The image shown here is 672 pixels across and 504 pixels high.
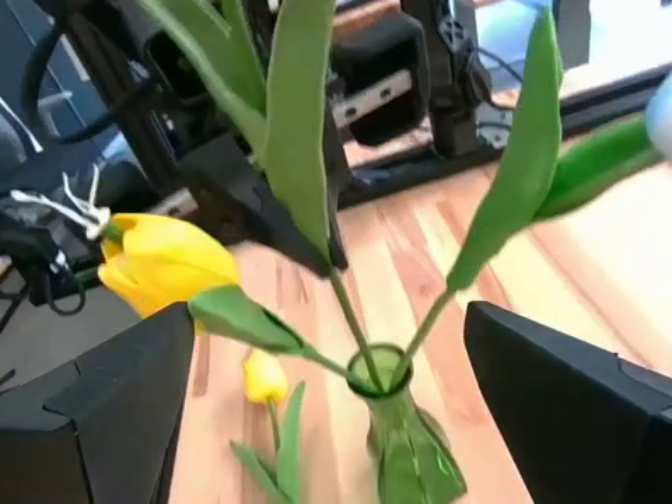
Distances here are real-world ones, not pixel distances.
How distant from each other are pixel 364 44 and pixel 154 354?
177 millimetres

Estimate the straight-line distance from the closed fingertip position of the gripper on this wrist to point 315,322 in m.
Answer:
0.36

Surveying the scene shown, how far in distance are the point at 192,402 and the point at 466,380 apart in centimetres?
24.9

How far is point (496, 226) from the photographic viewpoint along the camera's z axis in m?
0.15

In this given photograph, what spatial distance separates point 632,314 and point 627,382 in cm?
36.2

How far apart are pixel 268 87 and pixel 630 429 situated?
4.27 inches

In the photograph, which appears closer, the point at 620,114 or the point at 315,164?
the point at 315,164

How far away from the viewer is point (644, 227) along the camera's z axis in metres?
0.44

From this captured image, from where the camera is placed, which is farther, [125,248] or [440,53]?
[440,53]

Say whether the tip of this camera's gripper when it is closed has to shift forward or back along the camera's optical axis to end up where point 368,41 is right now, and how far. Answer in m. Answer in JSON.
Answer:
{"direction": "forward", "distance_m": 0.097}

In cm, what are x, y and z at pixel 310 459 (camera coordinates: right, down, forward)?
(-2.1, 16.0, 35.1)

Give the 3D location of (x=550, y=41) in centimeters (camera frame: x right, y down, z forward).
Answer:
(5.3, -5.2, 11.6)

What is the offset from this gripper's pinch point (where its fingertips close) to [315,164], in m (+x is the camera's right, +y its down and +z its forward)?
(-0.007, -0.044, 0.031)

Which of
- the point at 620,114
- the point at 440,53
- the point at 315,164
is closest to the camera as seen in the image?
the point at 315,164

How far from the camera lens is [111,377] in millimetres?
66

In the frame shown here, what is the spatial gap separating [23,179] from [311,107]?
9.079 ft

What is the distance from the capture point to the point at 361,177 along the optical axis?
60.0 centimetres

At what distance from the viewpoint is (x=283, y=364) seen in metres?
0.43

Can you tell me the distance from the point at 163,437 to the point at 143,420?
1.2 centimetres

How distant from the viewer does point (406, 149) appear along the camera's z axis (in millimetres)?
635

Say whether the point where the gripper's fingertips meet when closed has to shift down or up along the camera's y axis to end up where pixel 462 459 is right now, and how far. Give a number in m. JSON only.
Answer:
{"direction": "down", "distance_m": 0.127}

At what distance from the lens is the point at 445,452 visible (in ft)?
0.98

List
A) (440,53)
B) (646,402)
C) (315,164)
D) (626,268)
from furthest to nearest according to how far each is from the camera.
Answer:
(440,53)
(626,268)
(315,164)
(646,402)

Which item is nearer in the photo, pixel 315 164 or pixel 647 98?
pixel 315 164

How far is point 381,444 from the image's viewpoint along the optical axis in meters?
0.28

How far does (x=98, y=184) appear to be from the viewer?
0.20 metres

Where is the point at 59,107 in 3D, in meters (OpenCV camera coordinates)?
(-1.699, -0.891, 2.637)
